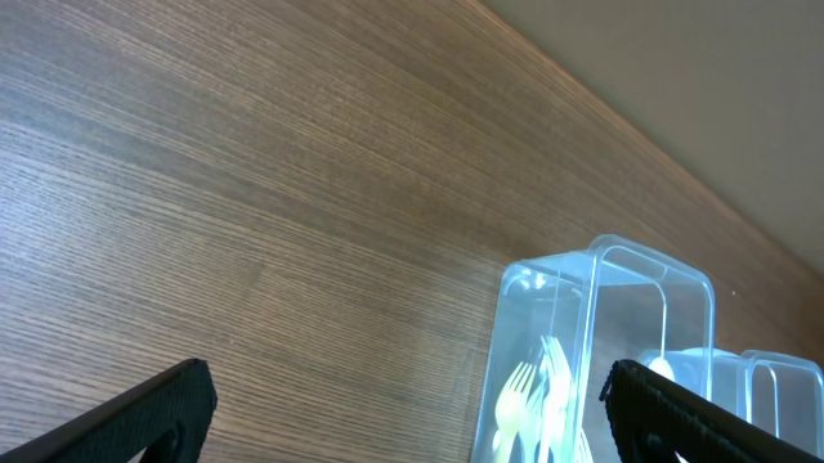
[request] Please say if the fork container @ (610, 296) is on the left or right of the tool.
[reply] Right
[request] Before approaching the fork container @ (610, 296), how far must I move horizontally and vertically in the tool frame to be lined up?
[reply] Right by 190 mm; down by 157 mm
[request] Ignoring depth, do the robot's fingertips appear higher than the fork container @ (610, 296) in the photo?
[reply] No
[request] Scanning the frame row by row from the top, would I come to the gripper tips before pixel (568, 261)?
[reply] No
